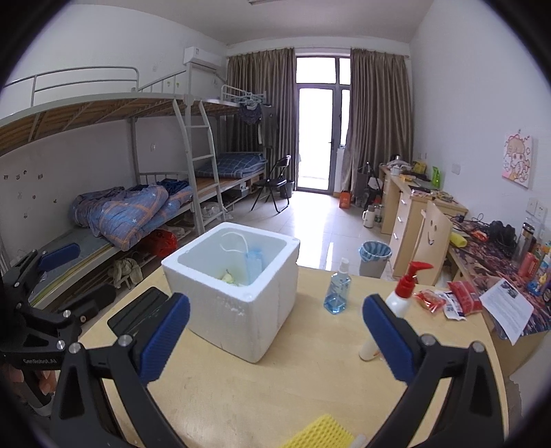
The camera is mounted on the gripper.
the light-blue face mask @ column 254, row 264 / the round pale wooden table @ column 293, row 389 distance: 23.7 cm
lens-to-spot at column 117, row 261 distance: 136.4 cm
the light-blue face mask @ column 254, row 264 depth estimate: 39.6 cm
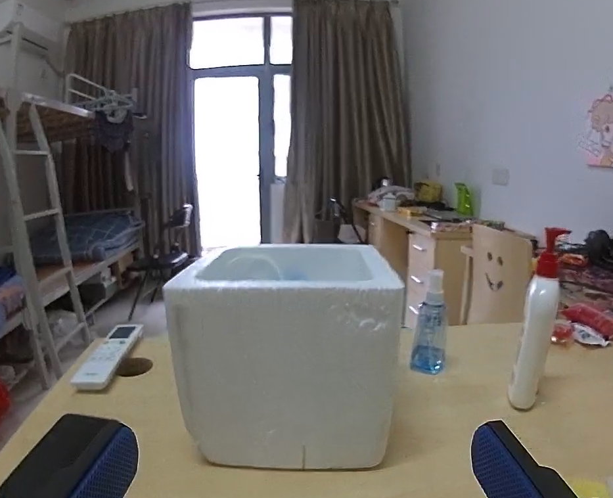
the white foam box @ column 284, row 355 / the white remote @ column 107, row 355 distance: 31.6 cm
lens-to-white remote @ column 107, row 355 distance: 47.1 cm
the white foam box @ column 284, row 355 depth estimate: 28.1 cm
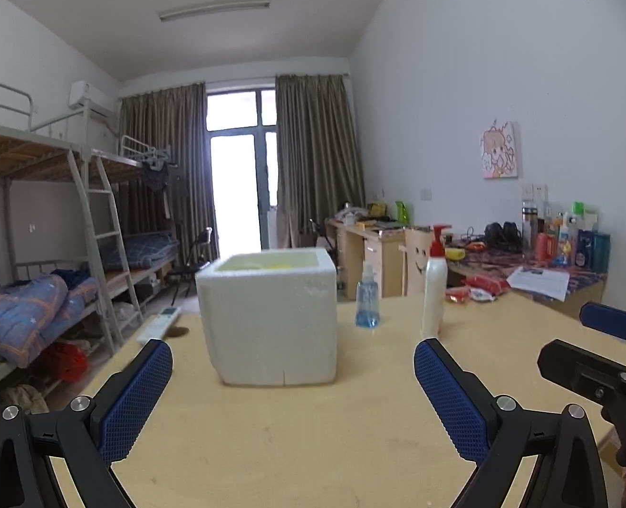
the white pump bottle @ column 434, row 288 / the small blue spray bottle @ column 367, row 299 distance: 14.2 cm
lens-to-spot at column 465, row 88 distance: 145.6 cm
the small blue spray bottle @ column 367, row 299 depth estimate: 54.3 cm
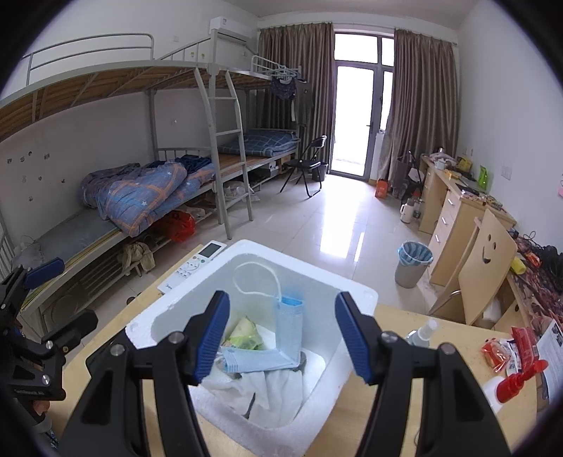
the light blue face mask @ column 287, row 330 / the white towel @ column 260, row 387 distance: 7.5 cm
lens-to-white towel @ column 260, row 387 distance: 20.0 cm
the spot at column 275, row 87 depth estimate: 209.4 cm
